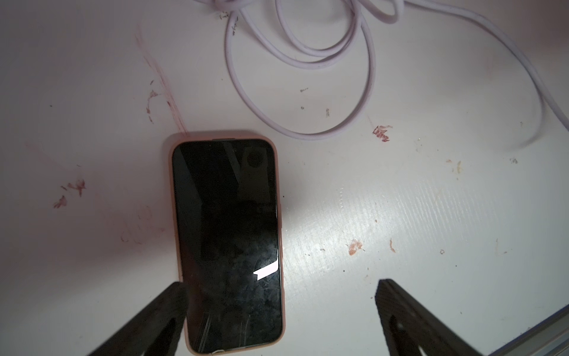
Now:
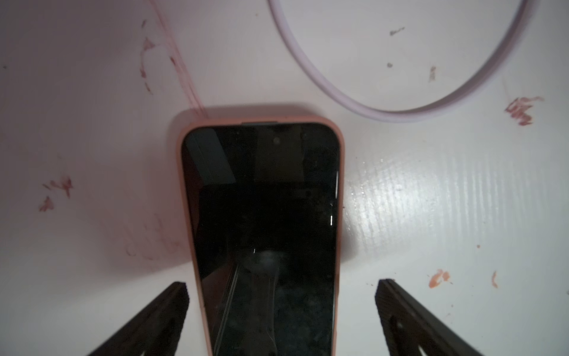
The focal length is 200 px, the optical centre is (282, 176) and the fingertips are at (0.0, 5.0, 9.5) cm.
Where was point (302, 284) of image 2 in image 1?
[255, 251]
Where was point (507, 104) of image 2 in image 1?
[373, 129]
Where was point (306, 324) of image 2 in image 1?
[261, 286]
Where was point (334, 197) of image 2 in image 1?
[273, 185]
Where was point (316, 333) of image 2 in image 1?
[268, 293]
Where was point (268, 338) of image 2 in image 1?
[232, 299]
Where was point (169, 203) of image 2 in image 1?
[159, 198]
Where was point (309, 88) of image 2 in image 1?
[254, 121]
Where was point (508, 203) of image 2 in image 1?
[388, 190]
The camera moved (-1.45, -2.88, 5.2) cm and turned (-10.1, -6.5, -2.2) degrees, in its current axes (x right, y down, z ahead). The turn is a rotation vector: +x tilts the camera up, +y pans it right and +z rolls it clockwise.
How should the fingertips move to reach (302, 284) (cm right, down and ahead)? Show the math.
In image 1: (255, 251)
Lens distortion: small
Without the rotation = (255, 251) rotated by (10.1, 6.5, 2.2) degrees = (277, 212)
Parallax in y = 212 - 284 = -72 px
Pixels from centre = 212 - 176 = 36 px
Depth = (focal length · move down - pixels from centre · move ahead) / parallax = (200 · (-2.88) - 36 · 5.2) / (-72) = (-576 - 187.2) / (-72) = -763.2 / (-72) = 10.6 cm
Right of the camera ≈ 1.0 cm
Down from the camera ≈ 5.3 cm
Offset = (right, down, depth) - fingertips = (1.0, 5.3, 10.6) - (0.0, 5.0, 9.5) = (1.0, 0.3, 1.1) cm
If I closed now, would that point be between the fingertips? maybe
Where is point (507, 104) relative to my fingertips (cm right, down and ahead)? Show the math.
In image 1: (373, 129)
Lens distortion: small
Without the rotation = (373, 129) rotated by (10.1, 6.5, 2.2) degrees = (412, 90)
Parallax in x = 412 - 507 = -95 px
Pixels from centre = 412 - 282 = 130 px
Depth = (focal length · move right - pixels from centre · move ahead) / parallax = (200 · (-1.45) - 130 · 5.2) / (-95) = (-290 - 676) / (-95) = -966 / (-95) = 10.2 cm
Right of the camera ≈ 11.5 cm
Down from the camera ≈ -3.5 cm
Offset = (right, down, depth) - fingertips = (11.5, -3.5, 10.2) - (0.0, 5.0, 9.5) = (11.5, -8.5, 0.7) cm
If I closed now, would that point be between the fingertips? no
